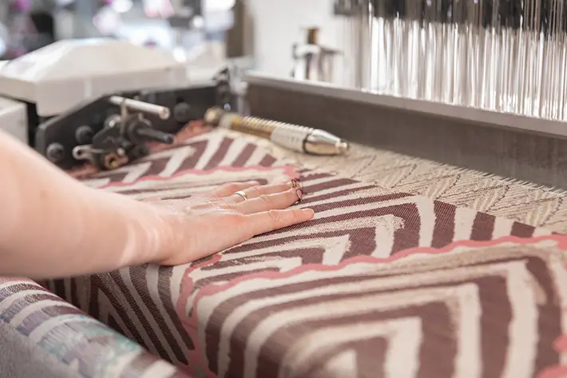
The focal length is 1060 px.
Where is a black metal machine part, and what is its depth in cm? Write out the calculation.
Pixel: (115, 137)
Opposite edges: (35, 148), (217, 100)
Span in pixels = √((217 − 35)² + (148 − 100)²) = 188 px
Real span ≈ 24.4 cm
Depth = focal length × real span / span in pixels = 1060 × 24.4 / 188 = 137.6 cm
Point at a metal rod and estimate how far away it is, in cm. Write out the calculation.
Pixel: (140, 106)
Opposite edges: (109, 98), (170, 113)
Span in pixels = √((170 − 109)² + (113 − 98)²) = 63 px
Real span ≈ 8.2 cm
Depth = focal length × real span / span in pixels = 1060 × 8.2 / 63 = 138.0 cm
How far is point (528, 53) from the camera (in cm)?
121.5
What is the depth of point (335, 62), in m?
1.485
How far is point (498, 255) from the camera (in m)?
0.990
